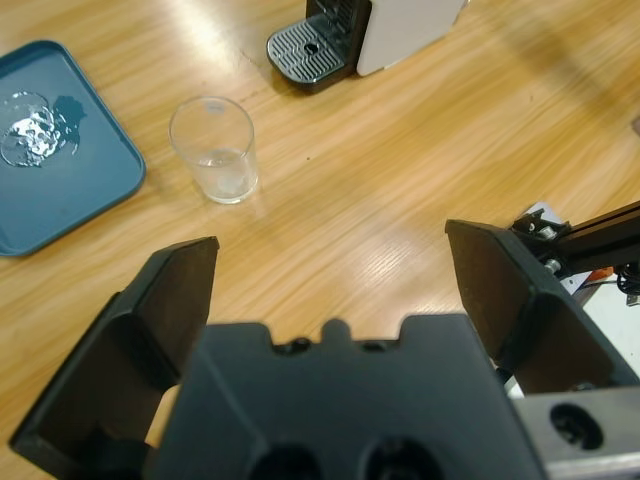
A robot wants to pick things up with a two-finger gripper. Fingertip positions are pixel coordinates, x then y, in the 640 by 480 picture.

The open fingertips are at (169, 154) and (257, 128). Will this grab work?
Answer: Yes

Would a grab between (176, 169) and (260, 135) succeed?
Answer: Yes

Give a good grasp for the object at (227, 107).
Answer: [[169, 155], [260, 132]]

